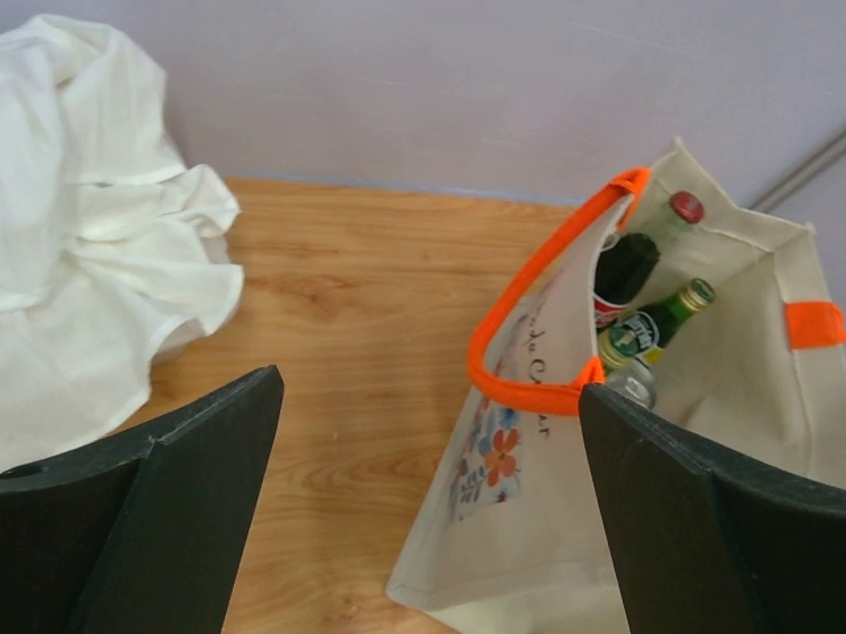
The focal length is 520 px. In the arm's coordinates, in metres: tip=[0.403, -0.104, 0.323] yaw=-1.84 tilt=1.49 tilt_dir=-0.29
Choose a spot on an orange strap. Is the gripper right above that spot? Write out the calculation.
Orange strap: at (814, 322)
Where the gripper would land: (297, 564)
Offset right in the image ≈ 0.315 m
Offset up in the image ≈ 0.148 m
Image right, in the arm's axes = (cos(yaw), sin(yaw)) = (cos(-1.84), sin(-1.84)) = (-0.266, -0.964)
Image up, in the arm's axes = (-sin(yaw), cos(yaw)) = (0.964, -0.266)
Move = offset right × image right + offset up × image up = 0.315 × (-0.266, -0.964) + 0.148 × (0.964, -0.266) = (0.059, -0.343) m
New position = tip + move = (0.403, -0.104) + (0.059, -0.343) = (0.462, -0.447) m
Length of the move = √(0.059² + (-0.343)²) = 0.348 m
Lined up (within 0.02 m)? 0.348 ≥ 0.02, so no
